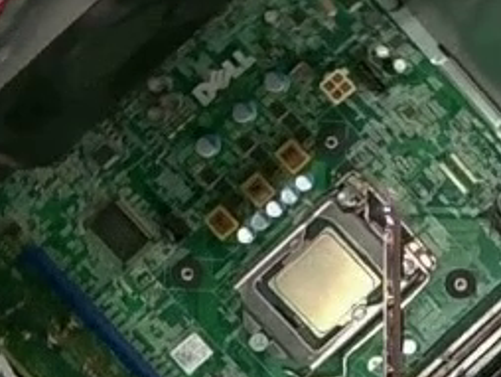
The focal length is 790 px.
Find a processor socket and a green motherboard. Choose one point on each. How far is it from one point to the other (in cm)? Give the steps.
Processor socket: at (314, 293), depth ≈ 30.0 cm
Green motherboard: at (168, 287), depth ≈ 30.3 cm
Offset in the image plane ≈ 5.7 cm
Depth offset = 30.3 - 30.0 = 0.3 cm
Distance = sqrt(offset in the image plane^2 + depth offset^2) = sqrt(5.7^2 + 0.3^2) = 5.7 cm
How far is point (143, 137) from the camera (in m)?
0.300
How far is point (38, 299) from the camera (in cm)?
27.1
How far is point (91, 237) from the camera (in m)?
0.300
